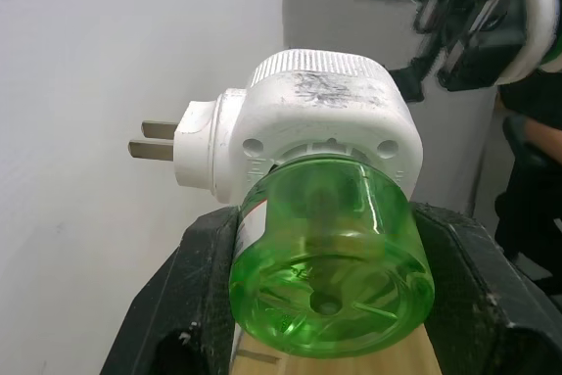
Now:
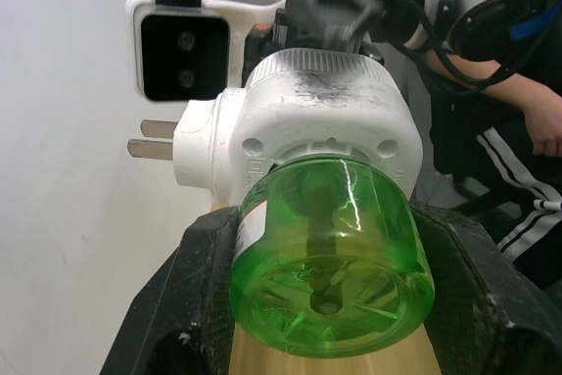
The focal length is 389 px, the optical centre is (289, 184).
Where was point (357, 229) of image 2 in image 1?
moved
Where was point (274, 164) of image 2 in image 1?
moved
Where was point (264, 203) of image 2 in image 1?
moved
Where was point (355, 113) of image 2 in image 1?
moved
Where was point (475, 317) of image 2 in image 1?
on the gripper
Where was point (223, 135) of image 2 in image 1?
moved
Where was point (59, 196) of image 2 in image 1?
[153, 208]
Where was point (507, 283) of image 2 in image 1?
on the gripper
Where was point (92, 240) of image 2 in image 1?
hidden
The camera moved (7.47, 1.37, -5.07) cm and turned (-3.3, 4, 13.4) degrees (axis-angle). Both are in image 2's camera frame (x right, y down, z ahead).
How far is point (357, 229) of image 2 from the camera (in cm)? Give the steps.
In image 1: it moved, so can't triangulate
Depth ≈ 7.1 cm
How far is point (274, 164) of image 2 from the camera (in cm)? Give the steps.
In image 1: it moved, so can't triangulate
Depth ≈ 10.0 cm
